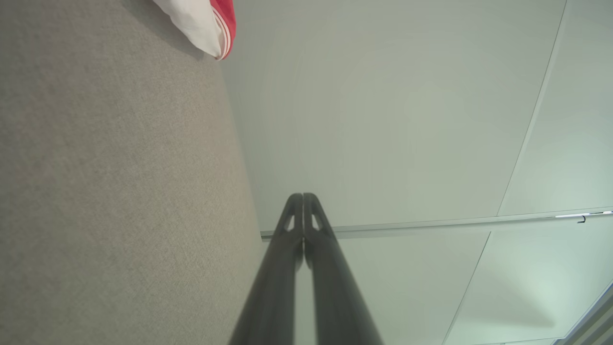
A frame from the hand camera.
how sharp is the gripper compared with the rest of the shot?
the dark gripper fingers look blurry, while the surfaces behind them are a bit clearer.
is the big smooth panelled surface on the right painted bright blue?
no, it's a pale whitish grey.
If you measured from the camera, would point (144,206) or point (172,44) be closer?
Point (144,206).
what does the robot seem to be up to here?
maybe approaching some fabric to handle it
